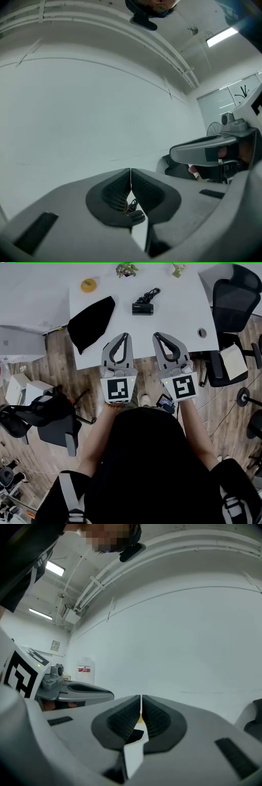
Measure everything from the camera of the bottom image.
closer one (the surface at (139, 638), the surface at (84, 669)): The surface at (139, 638).
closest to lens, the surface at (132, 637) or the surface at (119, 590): The surface at (132, 637).
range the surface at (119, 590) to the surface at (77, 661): 1898 mm.
